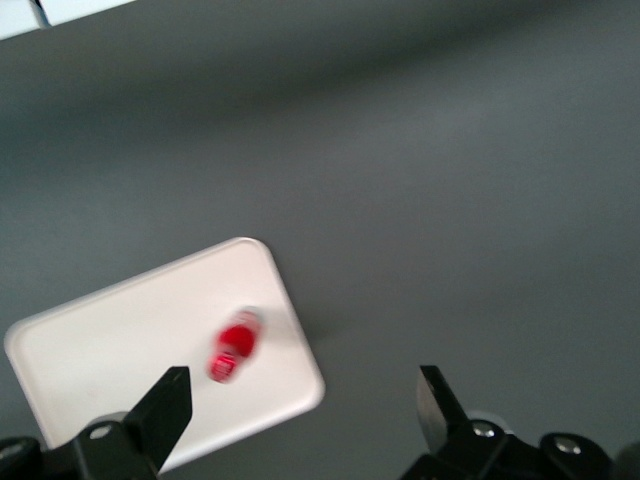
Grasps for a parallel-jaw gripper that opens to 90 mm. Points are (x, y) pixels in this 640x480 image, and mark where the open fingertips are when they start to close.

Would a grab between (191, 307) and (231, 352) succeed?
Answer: No

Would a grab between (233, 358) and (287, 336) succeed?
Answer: No

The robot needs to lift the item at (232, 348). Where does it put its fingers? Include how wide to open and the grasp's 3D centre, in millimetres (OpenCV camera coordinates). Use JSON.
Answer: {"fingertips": [[214, 332], [248, 379]], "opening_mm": 69, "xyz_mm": [-110, 137, 457]}

